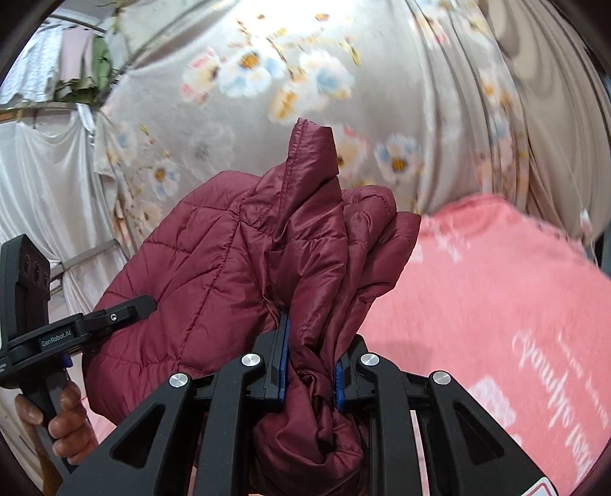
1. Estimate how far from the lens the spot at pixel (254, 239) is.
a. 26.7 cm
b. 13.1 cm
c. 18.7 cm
b
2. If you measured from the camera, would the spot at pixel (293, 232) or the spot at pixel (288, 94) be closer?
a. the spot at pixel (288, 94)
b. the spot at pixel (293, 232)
b
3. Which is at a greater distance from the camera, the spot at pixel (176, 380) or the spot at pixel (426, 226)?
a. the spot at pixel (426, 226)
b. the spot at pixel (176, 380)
a
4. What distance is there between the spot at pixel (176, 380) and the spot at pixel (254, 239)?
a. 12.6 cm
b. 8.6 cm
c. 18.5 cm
b
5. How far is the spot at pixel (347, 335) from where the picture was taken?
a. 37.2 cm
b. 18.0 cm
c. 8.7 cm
c
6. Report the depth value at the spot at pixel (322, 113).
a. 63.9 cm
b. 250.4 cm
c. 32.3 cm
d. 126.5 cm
a
